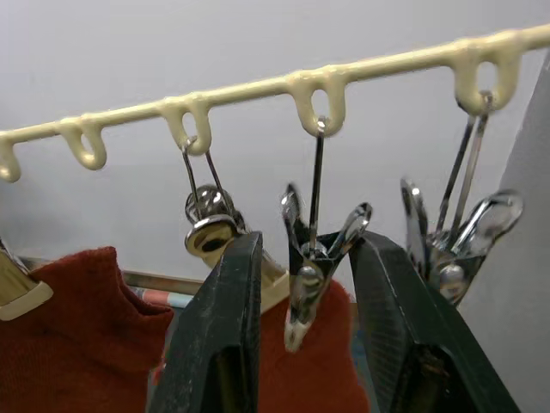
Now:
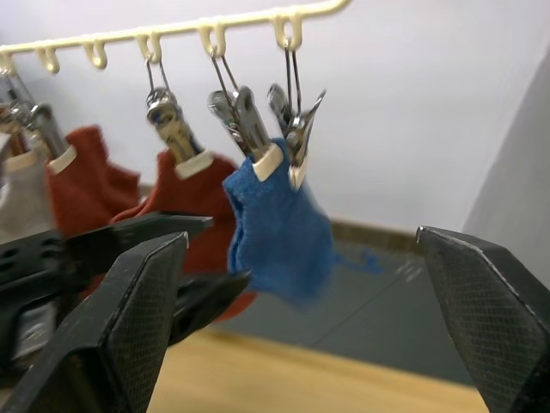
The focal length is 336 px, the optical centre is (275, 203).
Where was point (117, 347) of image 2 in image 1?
on the gripper
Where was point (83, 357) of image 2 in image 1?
on the gripper
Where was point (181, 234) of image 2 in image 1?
on the gripper
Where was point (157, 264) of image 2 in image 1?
on the gripper
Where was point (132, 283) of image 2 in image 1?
on the gripper
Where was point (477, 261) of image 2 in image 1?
on the gripper
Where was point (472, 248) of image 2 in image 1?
on the gripper
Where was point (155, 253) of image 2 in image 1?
on the gripper
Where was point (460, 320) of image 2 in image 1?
on the gripper
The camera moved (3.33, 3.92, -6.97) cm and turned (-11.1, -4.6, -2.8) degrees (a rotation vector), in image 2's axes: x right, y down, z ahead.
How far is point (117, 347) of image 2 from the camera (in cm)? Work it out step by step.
Same point in image 1: it moves with the camera, so can't triangulate
Estimated depth ≈ 6.0 cm
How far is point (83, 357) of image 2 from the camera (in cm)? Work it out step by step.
Same point in image 1: it moves with the camera, so can't triangulate
Estimated depth ≈ 5.6 cm
